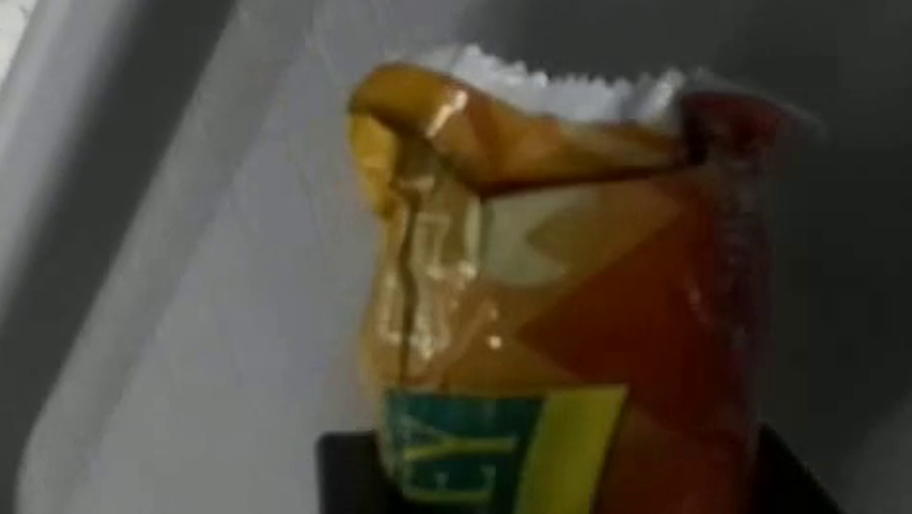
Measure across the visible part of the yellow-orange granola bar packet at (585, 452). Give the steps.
Real span ≈ 3.8 cm
Edges: (378, 438), (749, 464)
Span in the image = sqrt((749 - 378)^2 + (464 - 438)^2) = 372 px
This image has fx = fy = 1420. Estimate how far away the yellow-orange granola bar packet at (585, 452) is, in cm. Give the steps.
Distance from the camera = focal length * real span / span in the image = 1420 * 3.8 / 372 = 14.5 cm
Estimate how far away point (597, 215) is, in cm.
14.1
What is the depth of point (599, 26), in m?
0.176
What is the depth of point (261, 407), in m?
0.198
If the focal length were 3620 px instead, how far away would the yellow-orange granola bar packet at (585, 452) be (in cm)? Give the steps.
Distance from the camera = focal length * real span / span in the image = 3620 * 3.8 / 372 = 37.0 cm
